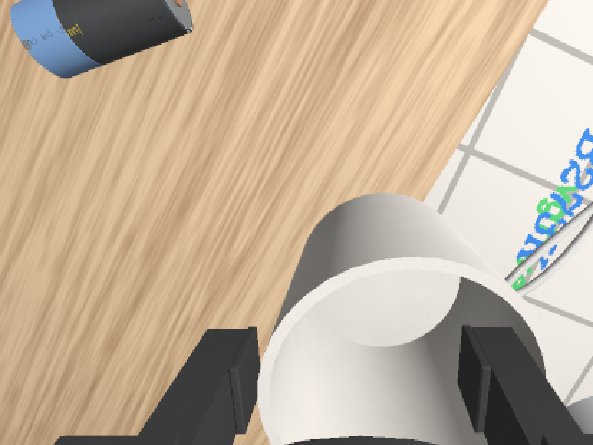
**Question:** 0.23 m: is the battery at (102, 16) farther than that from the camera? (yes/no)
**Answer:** No

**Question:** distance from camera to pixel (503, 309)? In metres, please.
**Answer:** About 0.113 m from the camera.

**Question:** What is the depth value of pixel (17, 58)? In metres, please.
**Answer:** Roughly 0.174 m.

